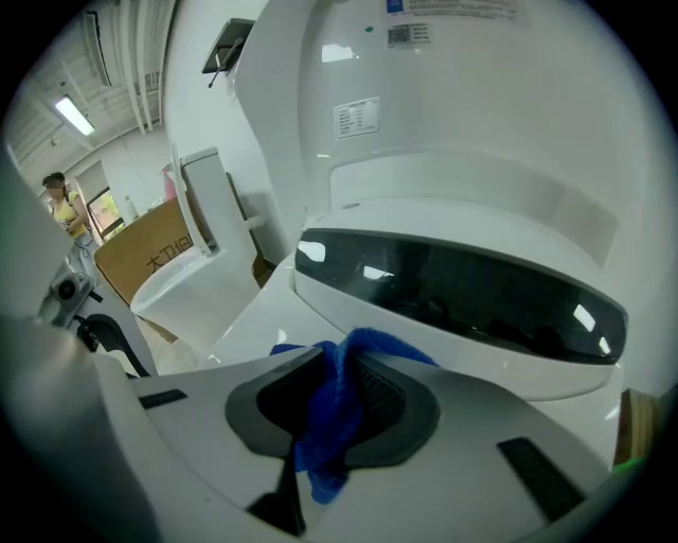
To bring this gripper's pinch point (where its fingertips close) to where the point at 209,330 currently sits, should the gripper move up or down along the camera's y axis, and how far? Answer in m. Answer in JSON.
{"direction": "down", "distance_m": 0.200}

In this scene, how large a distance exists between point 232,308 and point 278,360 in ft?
2.209

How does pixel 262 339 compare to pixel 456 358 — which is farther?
pixel 262 339

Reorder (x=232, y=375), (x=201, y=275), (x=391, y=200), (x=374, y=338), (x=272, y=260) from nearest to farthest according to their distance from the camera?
(x=232, y=375) → (x=374, y=338) → (x=391, y=200) → (x=201, y=275) → (x=272, y=260)

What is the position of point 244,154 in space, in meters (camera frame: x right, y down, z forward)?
(-0.386, -0.479, 0.518)

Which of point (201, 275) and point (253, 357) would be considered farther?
point (201, 275)

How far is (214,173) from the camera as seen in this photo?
15.24 inches

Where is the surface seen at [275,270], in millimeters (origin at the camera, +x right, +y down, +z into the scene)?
(-70, 1, 175)

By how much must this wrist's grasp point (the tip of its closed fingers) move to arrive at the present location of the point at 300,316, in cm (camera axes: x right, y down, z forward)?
(-2.6, -1.2, 2.9)

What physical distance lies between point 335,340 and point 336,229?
3.56 inches

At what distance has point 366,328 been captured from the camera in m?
0.100

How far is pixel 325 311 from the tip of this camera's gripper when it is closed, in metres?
0.028

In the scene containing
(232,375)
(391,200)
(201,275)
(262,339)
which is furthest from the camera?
(201,275)

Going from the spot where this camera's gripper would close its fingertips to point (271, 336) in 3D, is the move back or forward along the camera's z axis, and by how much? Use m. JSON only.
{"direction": "forward", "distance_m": 0.025}

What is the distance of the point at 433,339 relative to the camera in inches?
3.11

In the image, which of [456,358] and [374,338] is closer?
[456,358]

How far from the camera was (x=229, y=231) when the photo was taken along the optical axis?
0.494 m

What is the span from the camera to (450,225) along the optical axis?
0.327ft

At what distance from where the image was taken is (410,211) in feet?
0.421

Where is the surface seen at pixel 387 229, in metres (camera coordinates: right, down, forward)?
(0.036, -0.030, 0.113)

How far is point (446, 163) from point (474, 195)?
1.51 inches

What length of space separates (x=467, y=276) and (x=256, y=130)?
0.223 meters

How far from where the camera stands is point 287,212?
18.0cm

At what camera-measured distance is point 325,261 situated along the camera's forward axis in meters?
0.126

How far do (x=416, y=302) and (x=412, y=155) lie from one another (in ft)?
0.415

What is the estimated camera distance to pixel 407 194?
145 mm

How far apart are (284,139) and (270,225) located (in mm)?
613
